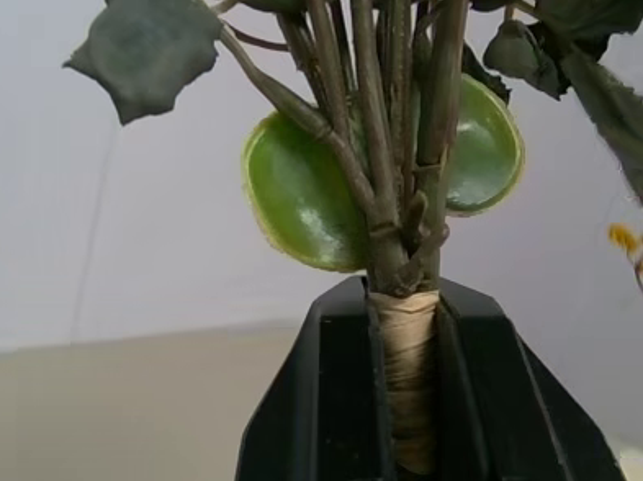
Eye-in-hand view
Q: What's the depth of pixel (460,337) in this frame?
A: 0.078 m
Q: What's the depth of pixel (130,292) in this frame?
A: 0.618 m
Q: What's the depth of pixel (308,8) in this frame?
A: 0.089 m
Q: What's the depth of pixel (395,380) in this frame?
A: 0.086 m
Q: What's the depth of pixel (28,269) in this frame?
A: 0.535 m
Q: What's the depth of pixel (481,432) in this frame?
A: 0.064 m
